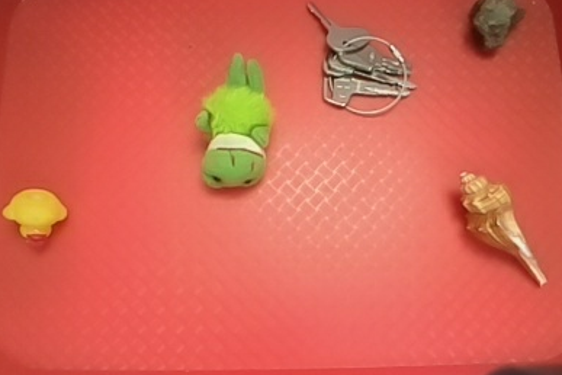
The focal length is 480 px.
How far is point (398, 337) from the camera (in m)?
0.294
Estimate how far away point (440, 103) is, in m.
0.314
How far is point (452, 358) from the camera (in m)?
0.293
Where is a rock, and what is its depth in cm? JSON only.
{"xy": [495, 19], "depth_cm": 29.6}
